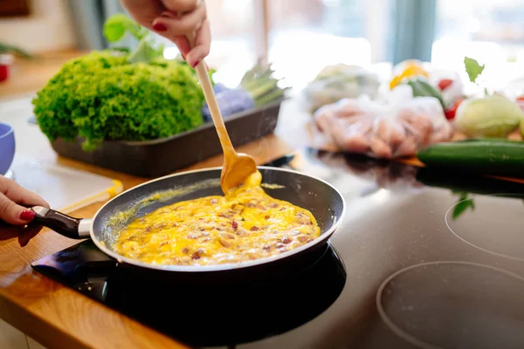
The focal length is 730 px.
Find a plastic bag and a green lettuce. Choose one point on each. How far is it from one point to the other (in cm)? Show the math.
Plastic bag: pixel (385, 124), depth ≈ 107.1 cm
Green lettuce: pixel (118, 99), depth ≈ 99.6 cm
Gap across the image ≈ 37.7 cm
Depth gap = 107.1 - 99.6 = 7.5 cm
Distance = sqrt(gap across the image^2 + depth gap^2) = sqrt(37.7^2 + 7.5^2) = 38.4 cm
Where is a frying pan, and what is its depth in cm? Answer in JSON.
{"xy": [194, 189], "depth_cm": 94.8}
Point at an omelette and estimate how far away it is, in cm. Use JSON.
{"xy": [219, 229], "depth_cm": 80.3}
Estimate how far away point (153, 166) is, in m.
1.020
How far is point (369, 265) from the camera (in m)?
0.779
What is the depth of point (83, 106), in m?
1.019
